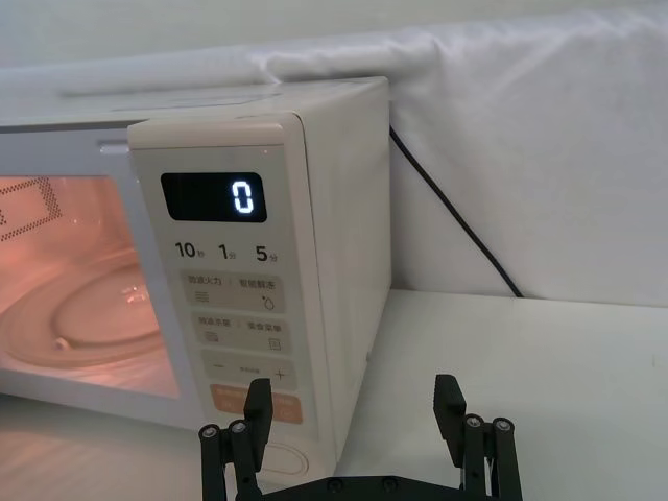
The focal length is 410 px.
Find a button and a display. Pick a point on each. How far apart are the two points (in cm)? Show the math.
Button: pixel (223, 365), depth ~ 23.7 cm
Display: pixel (231, 197), depth ~ 18.8 cm
Difference in the image plane ~ 9.2 cm
Depth difference = 23.7 - 18.8 = 4.9 cm
Distance = sqrt(difference in the image plane**2 + depth difference**2) = sqrt(9.2**2 + 4.9**2) = 10.4 cm
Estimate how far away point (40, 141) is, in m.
0.203
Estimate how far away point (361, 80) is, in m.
0.387
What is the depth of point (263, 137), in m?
0.171
